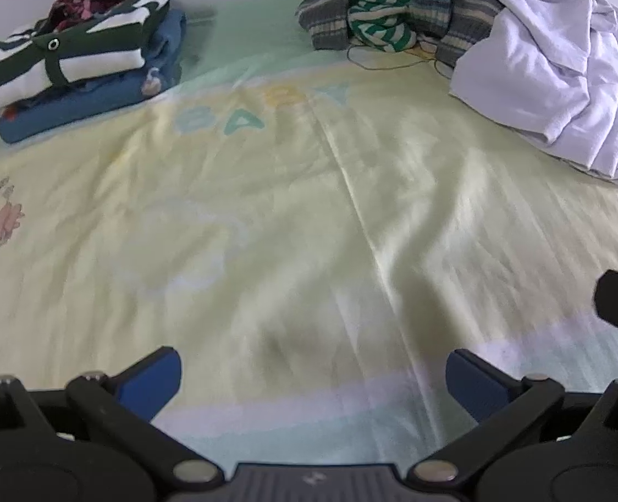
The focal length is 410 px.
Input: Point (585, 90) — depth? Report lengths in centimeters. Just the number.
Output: 29.4
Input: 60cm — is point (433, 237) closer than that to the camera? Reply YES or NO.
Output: YES
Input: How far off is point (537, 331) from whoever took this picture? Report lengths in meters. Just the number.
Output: 0.207
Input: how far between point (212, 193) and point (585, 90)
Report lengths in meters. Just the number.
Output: 0.345
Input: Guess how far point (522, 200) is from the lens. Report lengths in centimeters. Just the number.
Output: 26.6
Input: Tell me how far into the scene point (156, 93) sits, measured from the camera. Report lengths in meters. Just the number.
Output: 0.384
